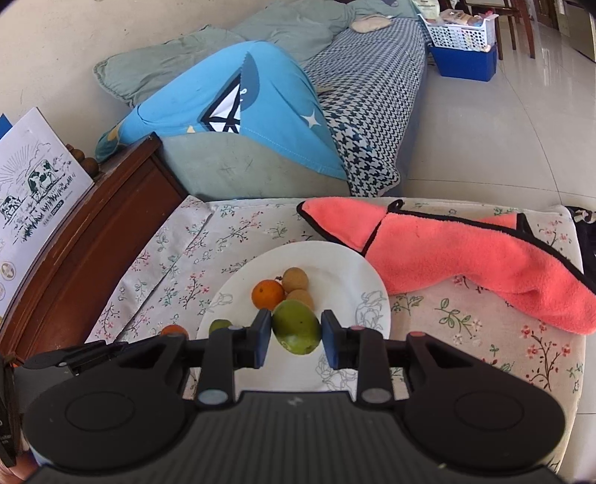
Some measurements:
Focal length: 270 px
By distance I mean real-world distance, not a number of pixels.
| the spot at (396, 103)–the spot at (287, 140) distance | 480 millimeters. |
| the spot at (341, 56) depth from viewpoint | 816 millimeters. |
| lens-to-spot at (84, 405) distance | 42 millimeters. |
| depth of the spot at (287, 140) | 332 millimeters. |
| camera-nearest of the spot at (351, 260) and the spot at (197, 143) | The spot at (351, 260). |
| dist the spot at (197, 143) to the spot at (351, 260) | 310 millimeters. |
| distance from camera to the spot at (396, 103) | 628 millimeters. |
